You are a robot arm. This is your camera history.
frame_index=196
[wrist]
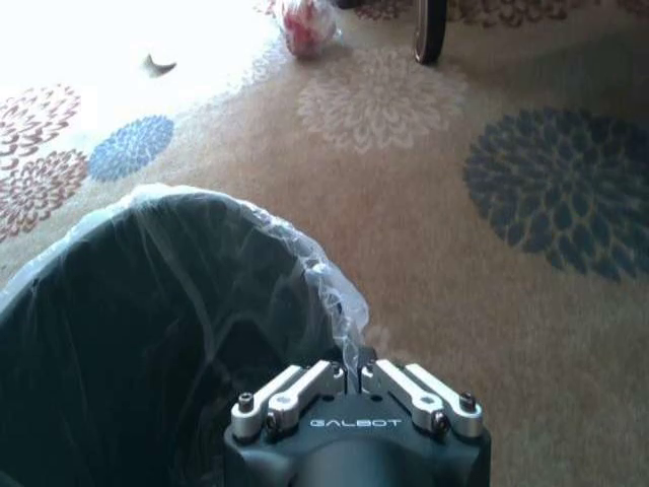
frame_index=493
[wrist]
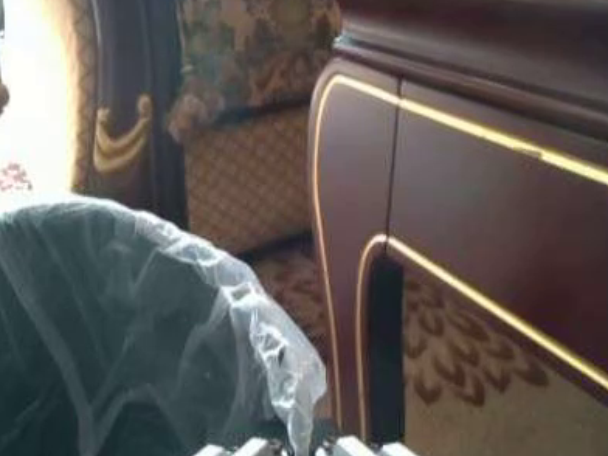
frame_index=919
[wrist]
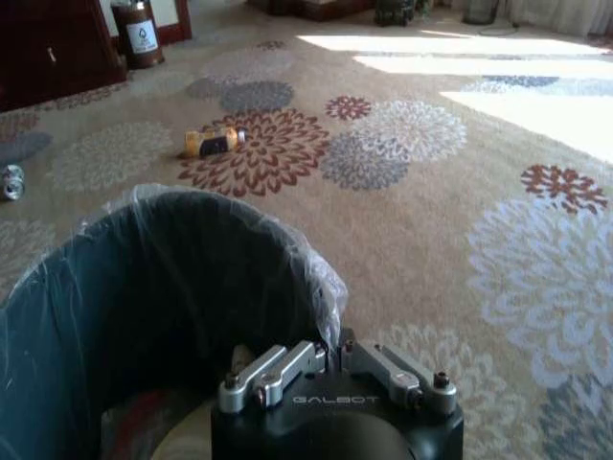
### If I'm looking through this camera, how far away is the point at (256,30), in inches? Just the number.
94.1

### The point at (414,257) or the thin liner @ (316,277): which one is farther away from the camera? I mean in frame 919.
point at (414,257)

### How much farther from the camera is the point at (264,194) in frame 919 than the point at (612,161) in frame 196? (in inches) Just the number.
15.3

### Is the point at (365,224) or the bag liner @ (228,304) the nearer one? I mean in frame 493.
bag liner @ (228,304)

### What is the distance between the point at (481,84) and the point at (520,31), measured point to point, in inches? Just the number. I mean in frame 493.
1.5

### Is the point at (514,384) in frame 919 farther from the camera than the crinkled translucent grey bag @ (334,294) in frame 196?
Yep.

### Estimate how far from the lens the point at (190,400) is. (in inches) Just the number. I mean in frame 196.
10.2

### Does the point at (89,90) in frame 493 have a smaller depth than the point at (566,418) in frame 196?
Nope.

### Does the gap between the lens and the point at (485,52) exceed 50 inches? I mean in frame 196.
Nope.

